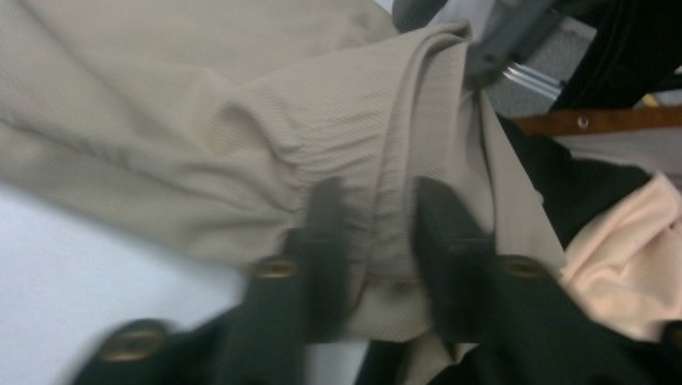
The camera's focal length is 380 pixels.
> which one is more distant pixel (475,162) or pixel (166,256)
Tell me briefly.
Pixel (475,162), I'd say.
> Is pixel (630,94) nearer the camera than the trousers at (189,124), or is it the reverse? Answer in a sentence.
The nearer one is the trousers at (189,124).
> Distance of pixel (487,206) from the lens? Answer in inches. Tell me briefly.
About 4.6 inches.
